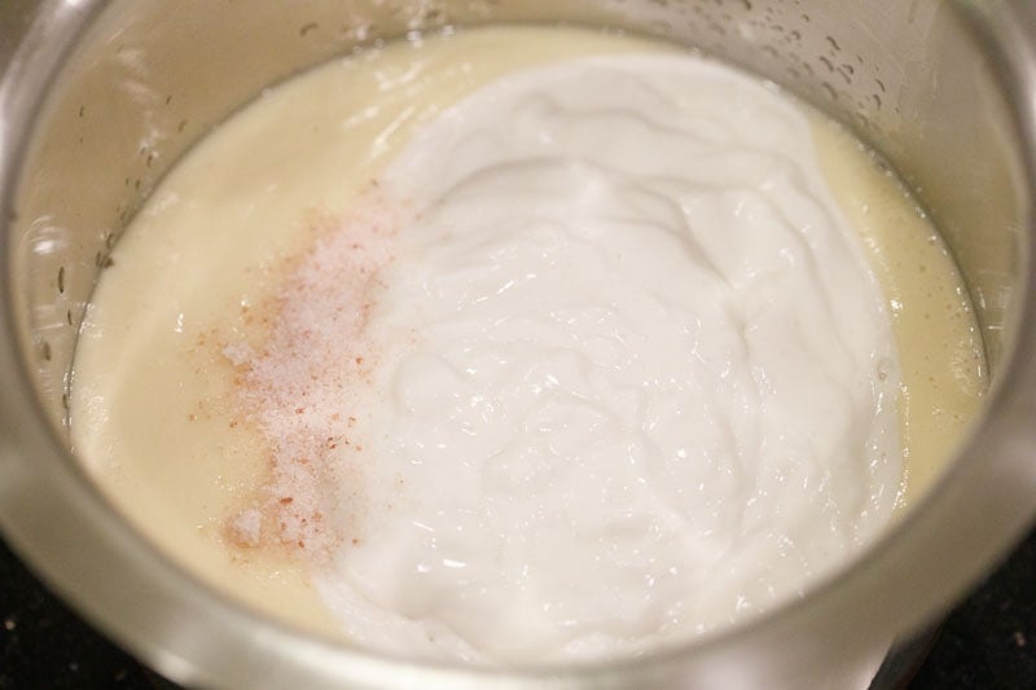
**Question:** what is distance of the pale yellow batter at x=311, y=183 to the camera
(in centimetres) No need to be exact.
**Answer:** 40 centimetres

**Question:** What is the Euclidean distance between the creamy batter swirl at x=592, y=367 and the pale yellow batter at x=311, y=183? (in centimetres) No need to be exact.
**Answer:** 8 centimetres

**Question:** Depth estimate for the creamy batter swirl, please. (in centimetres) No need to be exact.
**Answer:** 36 centimetres

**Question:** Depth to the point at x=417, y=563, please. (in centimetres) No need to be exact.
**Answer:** 34 centimetres

